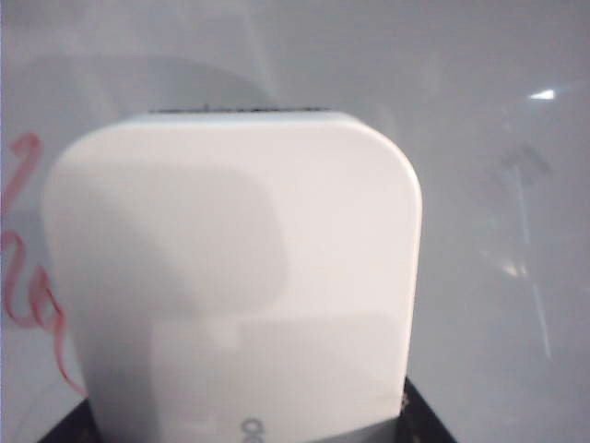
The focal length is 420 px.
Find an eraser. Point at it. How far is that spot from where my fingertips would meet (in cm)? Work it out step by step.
Where the fingertips would meet: at (261, 383), depth ~ 9.6 cm
Eraser: at (241, 268), depth ~ 7.8 cm
Forward = object depth - fingertip depth = 7.8 - 9.6 = -1.8 cm
Right of the fingertips ~ -0.2 cm
Down from the fingertips ~ -2.8 cm
Distance = sqrt(forward**2 + right**2 + down**2) = sqrt((-1.8)**2 + (-0.2)**2 + (-2.8)**2) = 3.3 cm
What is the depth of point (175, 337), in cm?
8.2
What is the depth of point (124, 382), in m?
0.084
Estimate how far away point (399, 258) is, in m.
0.080
